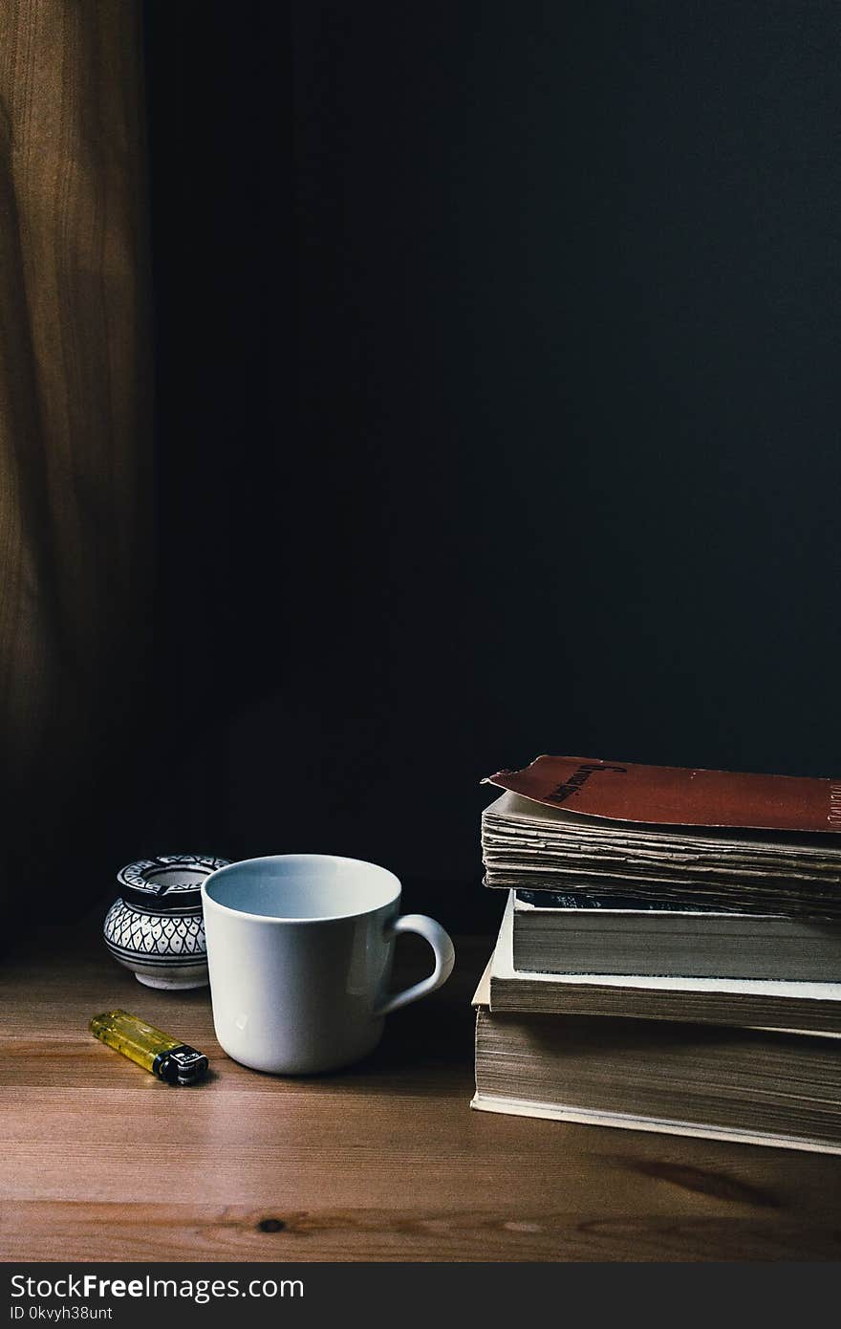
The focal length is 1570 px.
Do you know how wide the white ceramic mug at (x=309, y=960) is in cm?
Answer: Width-wise, the white ceramic mug at (x=309, y=960) comes in at 9.7 centimeters.
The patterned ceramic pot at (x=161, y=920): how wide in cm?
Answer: In reality, the patterned ceramic pot at (x=161, y=920) is 6.4 centimeters wide.
